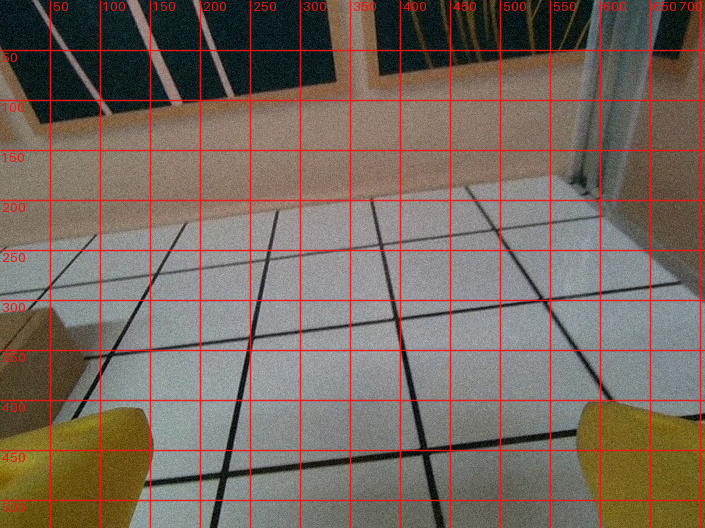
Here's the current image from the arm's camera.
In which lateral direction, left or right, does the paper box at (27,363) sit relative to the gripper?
Left.
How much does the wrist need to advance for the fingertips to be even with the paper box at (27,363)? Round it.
Still 12 cm.
